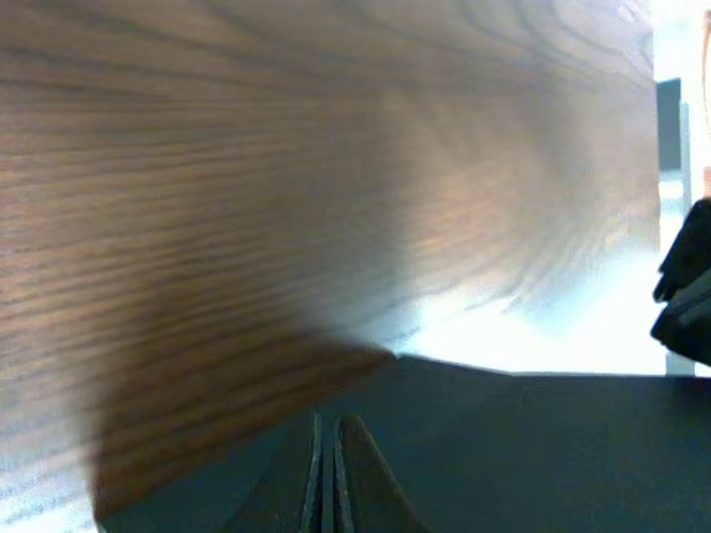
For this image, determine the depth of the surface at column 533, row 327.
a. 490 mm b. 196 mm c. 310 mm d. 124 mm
a
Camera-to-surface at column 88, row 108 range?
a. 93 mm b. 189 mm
b
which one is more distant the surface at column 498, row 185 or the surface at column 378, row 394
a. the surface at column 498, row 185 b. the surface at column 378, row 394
a
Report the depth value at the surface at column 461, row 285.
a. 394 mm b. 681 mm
a
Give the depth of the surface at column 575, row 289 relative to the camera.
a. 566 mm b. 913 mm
a
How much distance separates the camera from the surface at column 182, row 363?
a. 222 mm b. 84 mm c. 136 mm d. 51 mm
a
